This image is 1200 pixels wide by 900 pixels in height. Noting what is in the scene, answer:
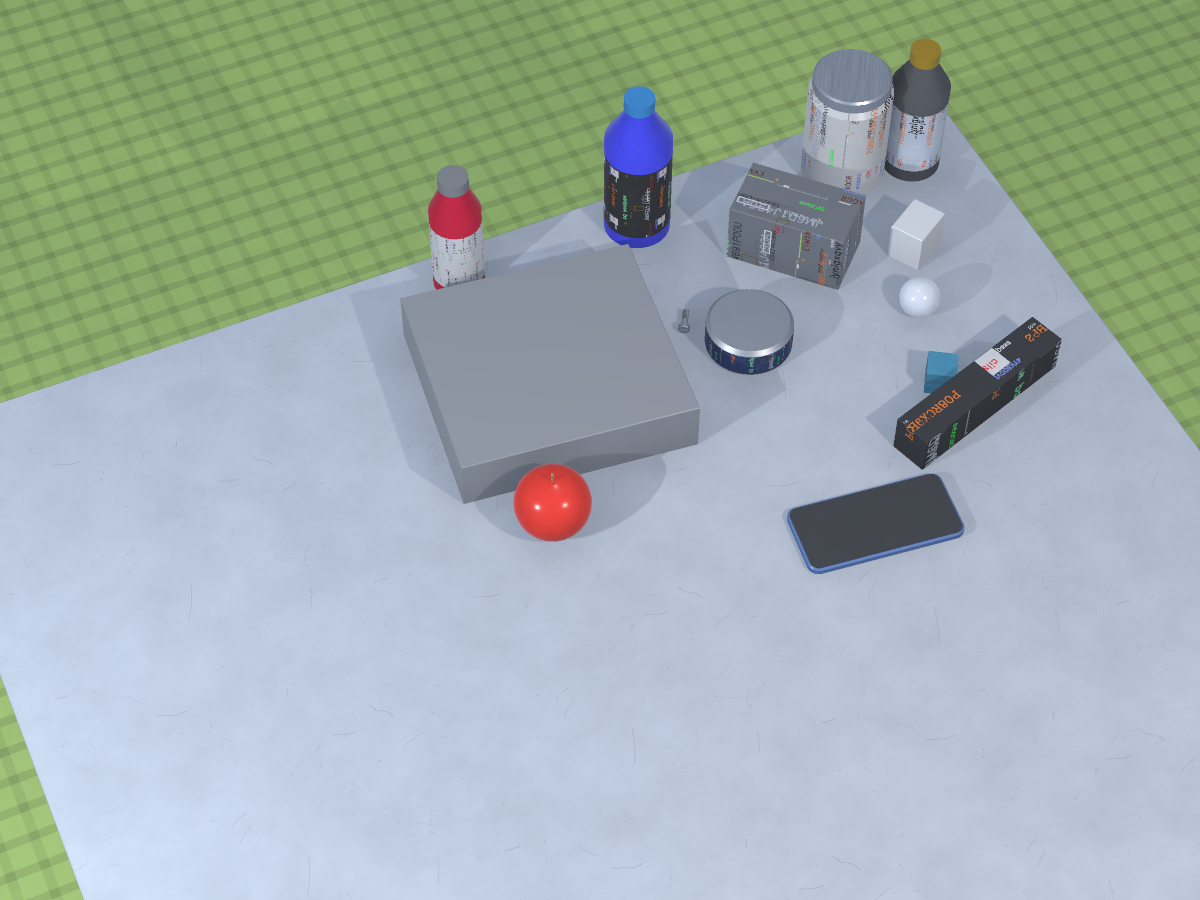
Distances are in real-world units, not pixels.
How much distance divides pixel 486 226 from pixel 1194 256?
3.135ft

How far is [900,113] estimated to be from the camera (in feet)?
8.35

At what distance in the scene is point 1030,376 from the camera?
243.5cm

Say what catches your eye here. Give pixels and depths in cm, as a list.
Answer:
- bottle (638, 172): 246.8 cm

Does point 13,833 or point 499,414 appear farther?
point 13,833

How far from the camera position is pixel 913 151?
8.454 feet

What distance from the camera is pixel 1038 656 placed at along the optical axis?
226.7cm

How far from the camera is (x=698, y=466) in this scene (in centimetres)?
239.2

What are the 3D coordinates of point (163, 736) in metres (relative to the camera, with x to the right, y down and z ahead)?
(-0.378, 0.248, 2.215)

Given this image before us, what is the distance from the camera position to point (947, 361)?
2433 millimetres

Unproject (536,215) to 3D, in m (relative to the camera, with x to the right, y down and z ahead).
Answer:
(-0.086, -0.319, 3.486)

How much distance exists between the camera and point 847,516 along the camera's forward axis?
2348 millimetres

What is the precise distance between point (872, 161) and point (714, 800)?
0.72 m

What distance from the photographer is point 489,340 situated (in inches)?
94.90

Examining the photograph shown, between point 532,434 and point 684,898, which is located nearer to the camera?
point 684,898

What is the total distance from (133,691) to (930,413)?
2.521ft

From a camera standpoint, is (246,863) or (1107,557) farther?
(1107,557)

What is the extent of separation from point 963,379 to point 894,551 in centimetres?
19.0
